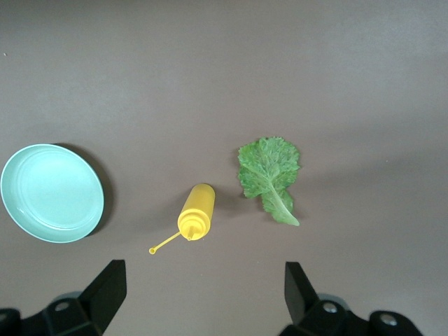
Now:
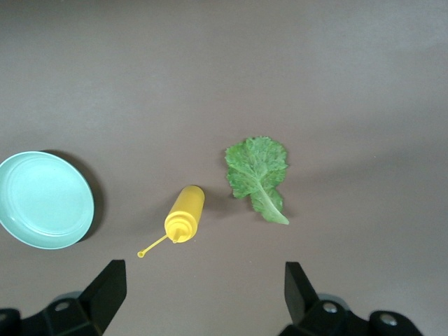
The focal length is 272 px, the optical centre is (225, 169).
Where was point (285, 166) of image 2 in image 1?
[297, 167]
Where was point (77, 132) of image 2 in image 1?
[89, 126]
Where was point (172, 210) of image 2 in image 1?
[185, 207]
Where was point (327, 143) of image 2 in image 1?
[340, 145]
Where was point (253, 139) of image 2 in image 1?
[266, 139]
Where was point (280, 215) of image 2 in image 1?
[291, 217]
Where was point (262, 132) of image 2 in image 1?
[276, 133]
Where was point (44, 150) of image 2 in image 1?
[55, 143]
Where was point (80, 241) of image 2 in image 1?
[88, 235]
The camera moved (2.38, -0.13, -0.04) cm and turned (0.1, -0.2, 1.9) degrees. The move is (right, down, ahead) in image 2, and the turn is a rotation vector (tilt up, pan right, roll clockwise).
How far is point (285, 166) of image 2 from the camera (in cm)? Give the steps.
In image 1: (297, 167)
Lens distortion: small
Corrected for the turn = (297, 167) rotated by (-0.1, 0.2, -1.9) degrees = (298, 165)
Disparity in x = 298 - 285 = 13 px
Pixels from centre = 298 - 225 = 73 px
Depth = (focal length * move right - pixels from centre * move ahead) / disparity = (272 * 2.38 - 73 * (-0.04)) / 13 = (647.36 - (-2.92)) / 13 = 650.28 / 13 = 50.0 cm
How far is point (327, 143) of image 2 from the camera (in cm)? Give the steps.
In image 1: (340, 145)
Lens distortion: small
Corrected for the turn = (340, 145) rotated by (-0.1, 0.2, -1.9) degrees = (340, 142)
Disparity in x = 340 - 327 = 13 px
Pixels from centre = 340 - 225 = 115 px
Depth = (focal length * move right - pixels from centre * move ahead) / disparity = (272 * 2.38 - 115 * (-0.04)) / 13 = (647.36 - (-4.6)) / 13 = 651.96 / 13 = 50.2 cm
